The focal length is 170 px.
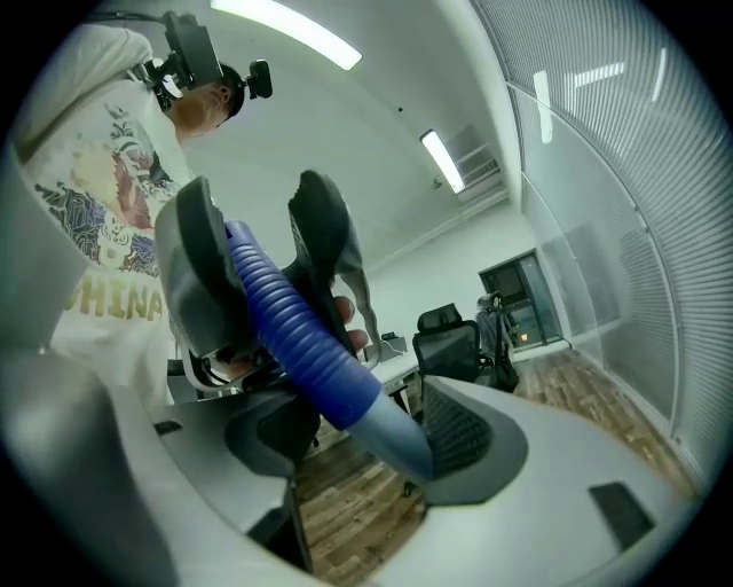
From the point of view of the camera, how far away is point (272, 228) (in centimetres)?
304.6

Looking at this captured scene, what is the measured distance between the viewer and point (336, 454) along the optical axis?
147.6 centimetres

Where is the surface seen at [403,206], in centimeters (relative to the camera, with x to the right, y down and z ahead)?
(71.3, -185.3, 337.5)

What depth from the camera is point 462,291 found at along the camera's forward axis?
3276mm

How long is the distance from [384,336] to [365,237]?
2.493 m

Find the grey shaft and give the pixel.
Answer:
(395, 427)

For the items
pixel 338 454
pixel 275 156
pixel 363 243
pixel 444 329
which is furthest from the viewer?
pixel 363 243

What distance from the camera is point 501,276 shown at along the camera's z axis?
9.589 ft

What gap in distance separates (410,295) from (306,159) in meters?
3.360

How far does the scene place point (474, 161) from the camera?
222.1cm

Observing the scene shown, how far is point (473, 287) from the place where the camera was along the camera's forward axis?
3129mm

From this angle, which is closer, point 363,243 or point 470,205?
point 470,205

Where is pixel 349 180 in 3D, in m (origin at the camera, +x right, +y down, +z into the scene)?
(-0.337, -1.941, 2.614)

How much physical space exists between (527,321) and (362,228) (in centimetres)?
395.1

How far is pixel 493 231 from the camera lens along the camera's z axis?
282.3 centimetres

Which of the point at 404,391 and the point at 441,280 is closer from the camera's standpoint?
the point at 404,391

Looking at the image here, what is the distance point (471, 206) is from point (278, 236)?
12.818ft

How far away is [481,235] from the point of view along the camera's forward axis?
2.976 meters
